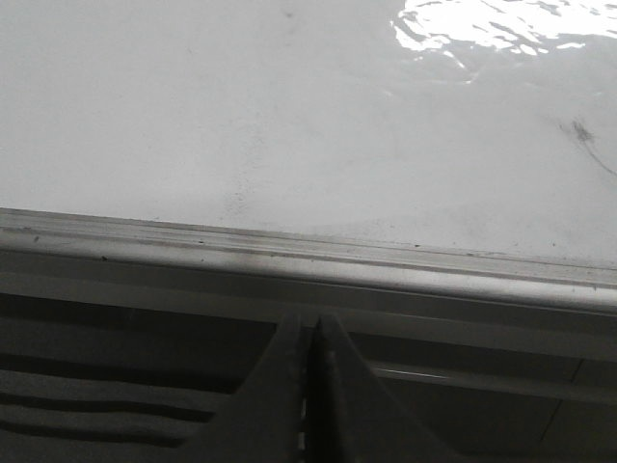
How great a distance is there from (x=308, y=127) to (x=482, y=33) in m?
0.087

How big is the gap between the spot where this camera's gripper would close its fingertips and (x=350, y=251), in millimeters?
96

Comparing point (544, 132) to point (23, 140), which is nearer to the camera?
point (544, 132)

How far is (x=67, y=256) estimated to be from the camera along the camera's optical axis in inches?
8.67

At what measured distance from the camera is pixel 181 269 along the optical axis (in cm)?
21.2

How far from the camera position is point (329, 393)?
8.1 cm

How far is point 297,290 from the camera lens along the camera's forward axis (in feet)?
0.681

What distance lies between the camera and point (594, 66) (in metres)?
0.206

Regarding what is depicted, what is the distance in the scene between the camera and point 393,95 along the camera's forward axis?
214 millimetres

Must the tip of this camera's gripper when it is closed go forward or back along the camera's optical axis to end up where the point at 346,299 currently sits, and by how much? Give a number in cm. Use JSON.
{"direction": "forward", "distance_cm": 8.7}

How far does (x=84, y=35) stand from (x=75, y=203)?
0.270 ft

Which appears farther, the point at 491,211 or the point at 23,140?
the point at 23,140

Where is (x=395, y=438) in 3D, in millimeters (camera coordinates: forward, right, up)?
(66, 12, -31)

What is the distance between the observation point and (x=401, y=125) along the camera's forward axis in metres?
0.212

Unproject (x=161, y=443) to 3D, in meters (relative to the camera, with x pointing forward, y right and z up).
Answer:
(0.359, -0.110, -0.173)

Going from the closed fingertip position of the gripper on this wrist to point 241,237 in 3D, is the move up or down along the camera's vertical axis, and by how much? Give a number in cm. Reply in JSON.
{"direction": "up", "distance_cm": 2.2}

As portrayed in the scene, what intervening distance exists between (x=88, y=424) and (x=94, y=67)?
26.7 centimetres

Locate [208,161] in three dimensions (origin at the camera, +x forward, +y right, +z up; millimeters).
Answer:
(220, -46, 23)

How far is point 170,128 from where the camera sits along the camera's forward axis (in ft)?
0.735

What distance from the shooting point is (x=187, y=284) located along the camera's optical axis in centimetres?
21.3

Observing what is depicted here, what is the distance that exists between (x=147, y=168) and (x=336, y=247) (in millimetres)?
96

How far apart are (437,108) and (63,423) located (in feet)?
1.149

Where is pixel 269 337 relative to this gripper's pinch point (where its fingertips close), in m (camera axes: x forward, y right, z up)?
(0.108, -0.018, -0.026)
